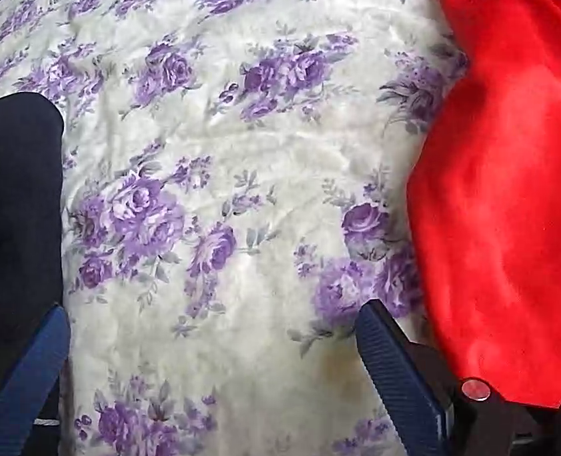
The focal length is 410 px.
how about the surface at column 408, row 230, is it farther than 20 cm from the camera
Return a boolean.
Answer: false
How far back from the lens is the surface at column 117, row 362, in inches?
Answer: 6.1 in
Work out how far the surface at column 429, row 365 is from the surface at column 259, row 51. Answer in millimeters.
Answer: 164 mm
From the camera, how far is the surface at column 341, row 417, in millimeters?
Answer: 120 mm
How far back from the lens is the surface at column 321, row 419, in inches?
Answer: 4.8 in
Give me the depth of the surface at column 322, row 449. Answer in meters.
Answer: 0.117 m
